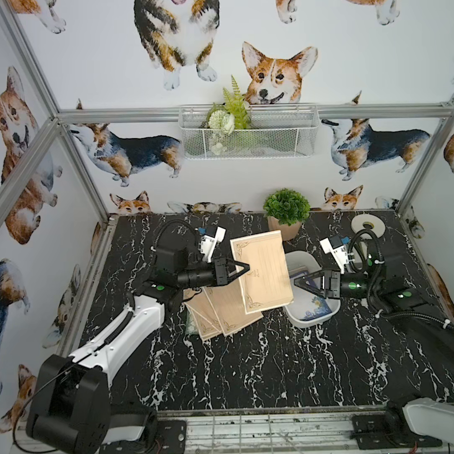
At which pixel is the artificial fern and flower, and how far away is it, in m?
(224, 118), 0.831 m
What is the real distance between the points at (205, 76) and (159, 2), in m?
0.20
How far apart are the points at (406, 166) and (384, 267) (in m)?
0.67
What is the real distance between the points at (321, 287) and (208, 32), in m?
0.69
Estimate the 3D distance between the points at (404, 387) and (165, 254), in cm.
71.4
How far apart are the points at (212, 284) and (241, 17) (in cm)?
66.1
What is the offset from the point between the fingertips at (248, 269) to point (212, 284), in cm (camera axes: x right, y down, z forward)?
-8.5, 2.7, -5.6
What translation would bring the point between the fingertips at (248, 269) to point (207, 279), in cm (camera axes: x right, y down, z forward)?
-9.5, 1.5, -6.5
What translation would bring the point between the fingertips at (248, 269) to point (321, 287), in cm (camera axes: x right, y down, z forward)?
15.4, 3.1, -8.7
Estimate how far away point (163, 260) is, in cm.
64.1
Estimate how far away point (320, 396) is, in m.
0.82
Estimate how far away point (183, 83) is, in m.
0.89
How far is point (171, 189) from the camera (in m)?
1.16
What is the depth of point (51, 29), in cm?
78.2
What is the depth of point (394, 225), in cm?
121.3
